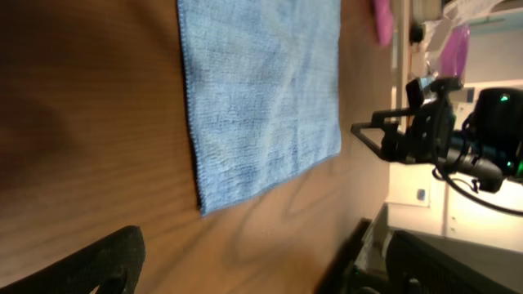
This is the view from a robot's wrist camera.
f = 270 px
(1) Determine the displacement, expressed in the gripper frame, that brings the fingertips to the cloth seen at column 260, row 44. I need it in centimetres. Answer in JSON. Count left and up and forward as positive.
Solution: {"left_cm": 0.2, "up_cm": 5.1, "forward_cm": 17.9}
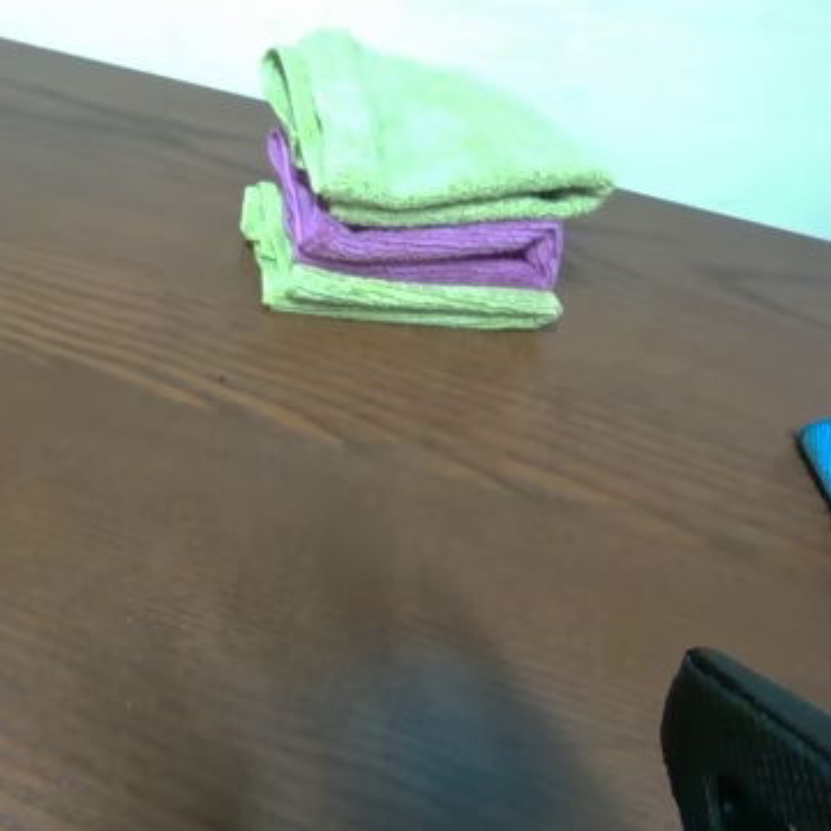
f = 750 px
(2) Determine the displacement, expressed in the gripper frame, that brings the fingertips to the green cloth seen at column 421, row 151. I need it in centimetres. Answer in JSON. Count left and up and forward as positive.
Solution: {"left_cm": -4.9, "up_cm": 2.9, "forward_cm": 29.9}
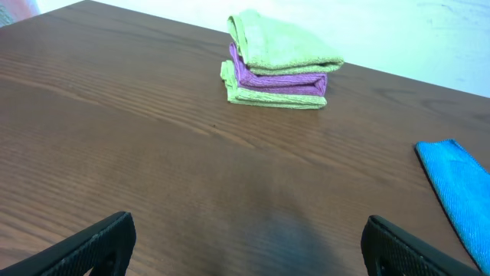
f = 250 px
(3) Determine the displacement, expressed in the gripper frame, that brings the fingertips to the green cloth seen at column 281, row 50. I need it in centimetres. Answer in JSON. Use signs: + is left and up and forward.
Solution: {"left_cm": -4.9, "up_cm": 2.9, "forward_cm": 30.0}
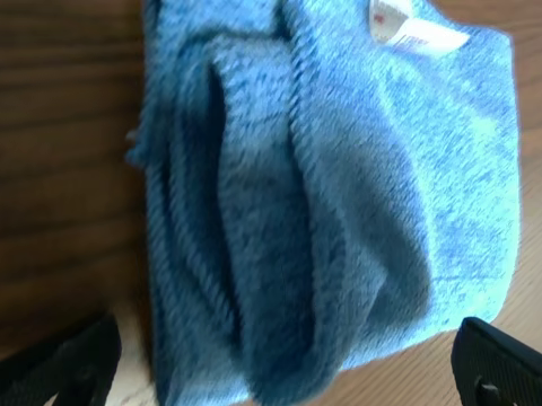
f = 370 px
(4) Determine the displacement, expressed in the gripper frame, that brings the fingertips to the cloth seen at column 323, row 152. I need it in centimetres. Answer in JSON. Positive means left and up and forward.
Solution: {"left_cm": -1.0, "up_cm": 4.5, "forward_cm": 1.0}
